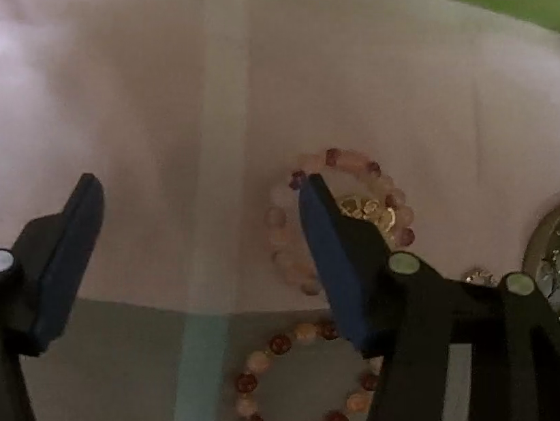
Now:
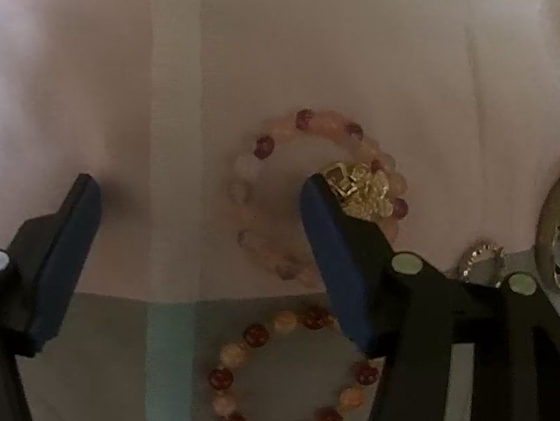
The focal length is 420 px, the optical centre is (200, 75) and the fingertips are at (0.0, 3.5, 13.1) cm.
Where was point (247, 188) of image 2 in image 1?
[281, 214]
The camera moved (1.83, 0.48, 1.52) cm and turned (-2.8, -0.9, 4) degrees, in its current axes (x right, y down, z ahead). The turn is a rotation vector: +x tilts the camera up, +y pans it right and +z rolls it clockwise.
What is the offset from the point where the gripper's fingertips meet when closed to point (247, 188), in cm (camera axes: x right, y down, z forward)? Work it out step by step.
Match in image 1: (281, 214)
Lens distortion: too large to triangulate
Depth ~ 12.1 cm
Right of the camera ~ 1.4 cm
Down from the camera ~ 3.4 cm
From the fingertips = (right, down, depth) - fingertips = (1.4, 3.4, 12.1) - (0.0, 3.5, 13.1) = (1.4, -0.1, -1.0) cm
Between the fingers? yes
